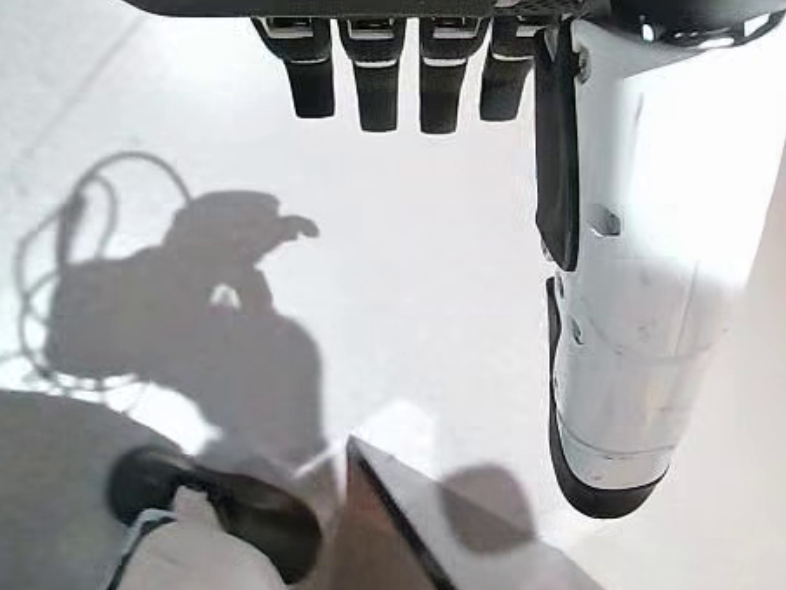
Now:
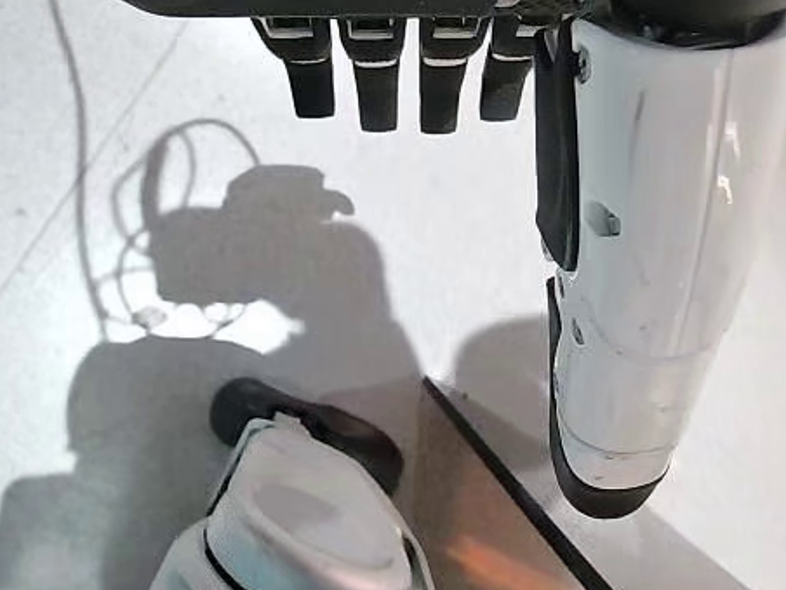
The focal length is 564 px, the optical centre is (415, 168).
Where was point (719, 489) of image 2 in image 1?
[649, 546]
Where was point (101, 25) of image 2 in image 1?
[5, 60]
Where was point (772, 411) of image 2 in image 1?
[700, 461]
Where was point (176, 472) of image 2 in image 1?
[62, 557]
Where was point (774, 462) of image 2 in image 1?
[703, 513]
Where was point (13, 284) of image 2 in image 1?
out of view
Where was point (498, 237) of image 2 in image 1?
[427, 287]
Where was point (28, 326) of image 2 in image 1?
out of view
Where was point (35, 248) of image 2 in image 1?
out of view
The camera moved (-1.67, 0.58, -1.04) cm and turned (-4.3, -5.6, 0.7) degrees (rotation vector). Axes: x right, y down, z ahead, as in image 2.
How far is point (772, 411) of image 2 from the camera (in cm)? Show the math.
Match in image 1: (700, 461)
Lens distortion: small
Without the rotation = (700, 461) rotated by (4.3, 5.6, -0.7) degrees = (764, 420)
Disparity in y = 420 - 411 = 9 px, too small to triangulate
Depth by eye ≈ 68.6 cm
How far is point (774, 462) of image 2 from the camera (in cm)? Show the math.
Match in image 1: (703, 513)
Lens distortion: small
Without the rotation = (703, 513) rotated by (4.3, 5.6, -0.7) degrees = (766, 471)
Disparity in y = 471 - 462 = 9 px, too small to triangulate
Depth by eye ≈ 67.5 cm
